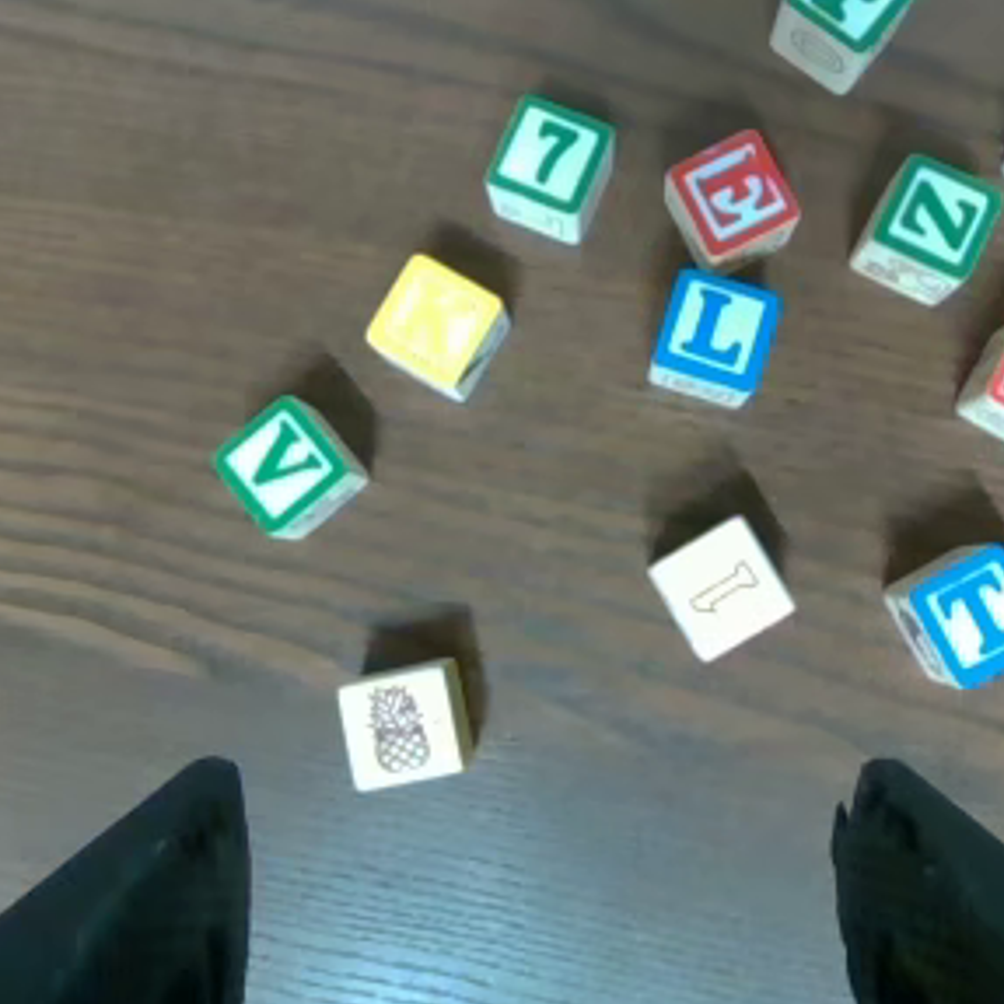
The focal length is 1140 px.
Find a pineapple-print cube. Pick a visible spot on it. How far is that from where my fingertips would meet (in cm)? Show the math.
Where the fingertips would meet: at (521, 827), depth ≈ 9.5 cm
Pineapple-print cube: at (404, 708), depth ≈ 31.4 cm
Forward = object depth - fingertip depth = 31.4 - 9.5 = 21.9 cm
Right of the fingertips ≈ -3.5 cm
Down from the fingertips ≈ 4.4 cm
Distance = √(forward² + right² + down²) = √(21.9² + (-3.5)² + 4.4²) = 22.6 cm
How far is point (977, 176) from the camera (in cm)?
35.5
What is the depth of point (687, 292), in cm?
32.3
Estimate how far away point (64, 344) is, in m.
0.365
